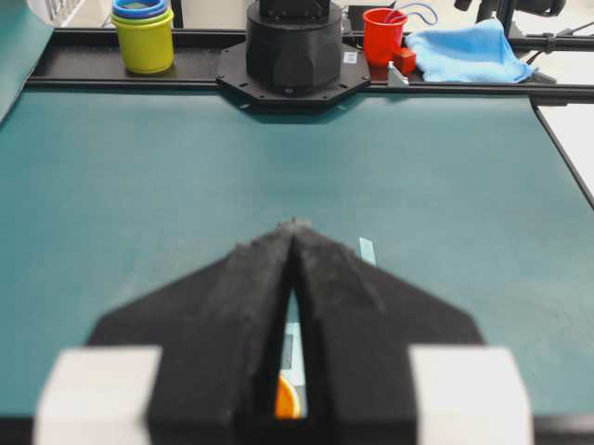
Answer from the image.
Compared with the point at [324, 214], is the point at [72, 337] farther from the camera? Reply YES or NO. NO
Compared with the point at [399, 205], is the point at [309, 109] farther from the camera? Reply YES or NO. YES
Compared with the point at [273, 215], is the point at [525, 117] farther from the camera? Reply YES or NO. YES
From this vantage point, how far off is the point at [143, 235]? ~18.1 inches
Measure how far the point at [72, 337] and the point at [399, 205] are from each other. ~10.7 inches
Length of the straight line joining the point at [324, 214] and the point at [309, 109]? ~6.5 inches
